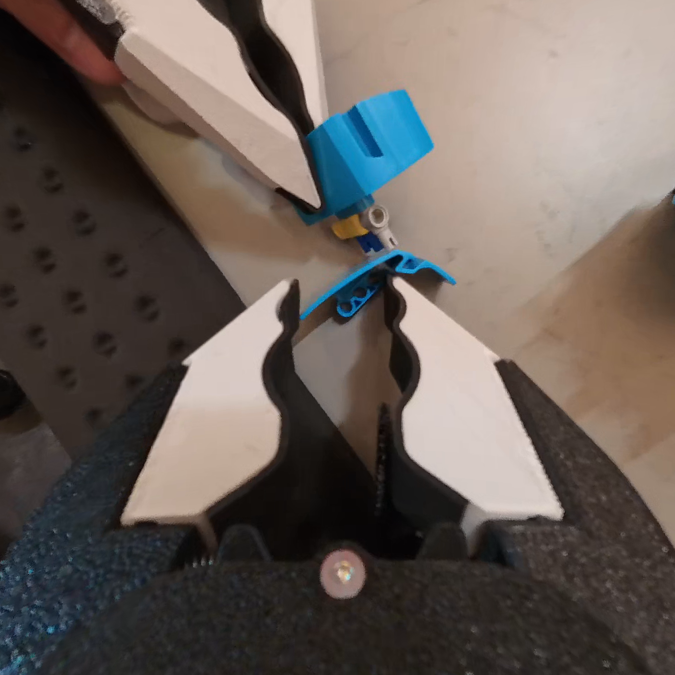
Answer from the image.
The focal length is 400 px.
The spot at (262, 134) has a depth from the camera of 10.8 cm.
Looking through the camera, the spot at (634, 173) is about 13.7 cm away.
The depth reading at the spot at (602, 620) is 5.1 cm.
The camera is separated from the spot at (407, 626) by 4.8 cm.
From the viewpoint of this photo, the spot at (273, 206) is 16.3 cm away.
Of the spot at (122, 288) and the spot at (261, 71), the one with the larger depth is the spot at (122, 288).
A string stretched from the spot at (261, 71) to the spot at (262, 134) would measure 2.5 cm.
